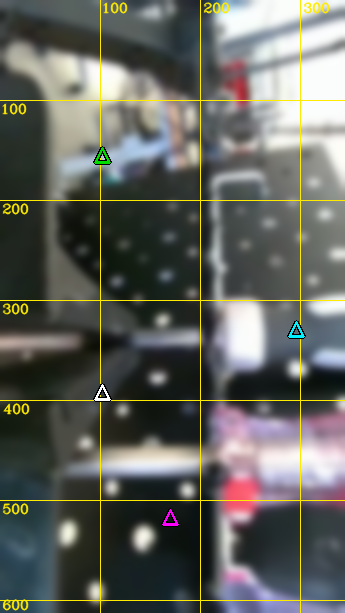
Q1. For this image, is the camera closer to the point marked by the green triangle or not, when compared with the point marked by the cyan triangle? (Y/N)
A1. N.

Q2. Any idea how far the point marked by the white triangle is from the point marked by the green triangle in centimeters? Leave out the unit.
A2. 223.2

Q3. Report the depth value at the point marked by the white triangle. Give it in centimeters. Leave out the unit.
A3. 7.8

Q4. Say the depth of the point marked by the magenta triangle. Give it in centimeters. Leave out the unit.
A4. 9.1

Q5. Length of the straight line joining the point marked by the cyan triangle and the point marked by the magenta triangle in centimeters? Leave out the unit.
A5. 6.7

